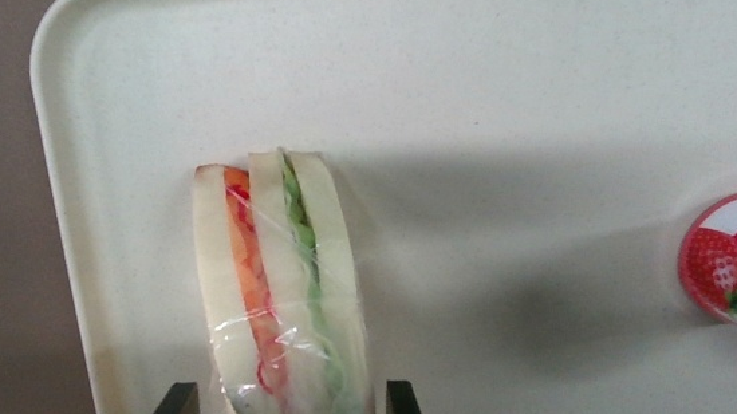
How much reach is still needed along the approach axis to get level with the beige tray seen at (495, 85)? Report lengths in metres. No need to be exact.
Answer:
Approximately 0.03 m.
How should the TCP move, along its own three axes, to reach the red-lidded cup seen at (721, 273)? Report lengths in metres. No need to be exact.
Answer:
It's 0.15 m to the right, 0.03 m up and 0.02 m forward.
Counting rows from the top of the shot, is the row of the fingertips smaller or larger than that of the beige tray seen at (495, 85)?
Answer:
The row number is larger for the fingertips.
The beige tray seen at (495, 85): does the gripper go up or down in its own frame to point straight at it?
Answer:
For pointing at the beige tray seen at (495, 85), the required vertical shift in the gripper frame is up.
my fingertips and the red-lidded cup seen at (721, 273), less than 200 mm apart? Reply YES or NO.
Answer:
YES
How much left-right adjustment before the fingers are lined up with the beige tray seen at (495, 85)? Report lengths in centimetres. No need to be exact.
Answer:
Estimate: 7 cm to the right.
